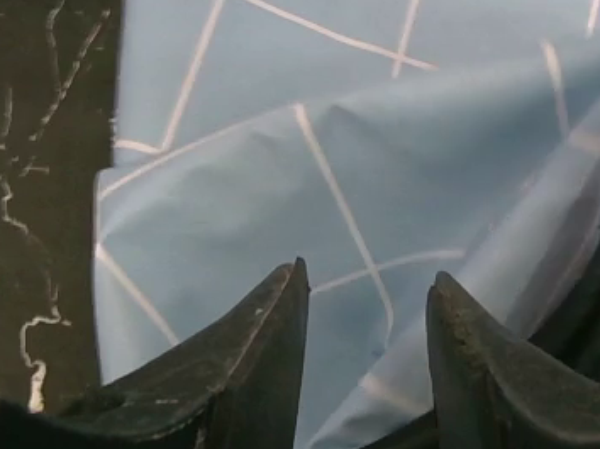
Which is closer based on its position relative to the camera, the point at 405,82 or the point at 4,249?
the point at 405,82

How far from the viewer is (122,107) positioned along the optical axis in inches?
12.45

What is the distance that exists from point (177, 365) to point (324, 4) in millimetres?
242

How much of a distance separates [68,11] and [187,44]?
65 mm

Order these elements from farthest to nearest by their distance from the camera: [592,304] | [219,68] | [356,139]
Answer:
[219,68] → [356,139] → [592,304]

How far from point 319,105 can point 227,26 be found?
0.205 ft

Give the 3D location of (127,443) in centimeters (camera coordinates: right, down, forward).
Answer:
(-1.2, 1.5, 4.9)

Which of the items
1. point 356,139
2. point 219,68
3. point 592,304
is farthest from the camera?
point 219,68

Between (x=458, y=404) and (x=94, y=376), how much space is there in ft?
0.799

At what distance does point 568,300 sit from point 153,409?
0.105 metres

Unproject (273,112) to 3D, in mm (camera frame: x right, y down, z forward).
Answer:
(-11, -47, 282)

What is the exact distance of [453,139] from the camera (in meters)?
0.284

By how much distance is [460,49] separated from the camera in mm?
293

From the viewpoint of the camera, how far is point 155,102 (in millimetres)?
310

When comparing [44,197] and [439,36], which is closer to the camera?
[439,36]

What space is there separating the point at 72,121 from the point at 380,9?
153 mm

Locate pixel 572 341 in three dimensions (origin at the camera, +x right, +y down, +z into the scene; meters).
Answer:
(0.058, 0.025, 0.137)

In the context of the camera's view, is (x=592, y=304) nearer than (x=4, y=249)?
Yes

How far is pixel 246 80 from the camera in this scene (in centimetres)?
30.3

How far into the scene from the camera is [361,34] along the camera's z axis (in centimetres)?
29.9

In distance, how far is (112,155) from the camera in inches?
12.50

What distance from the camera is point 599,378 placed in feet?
0.371

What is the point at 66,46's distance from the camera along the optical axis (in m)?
0.325
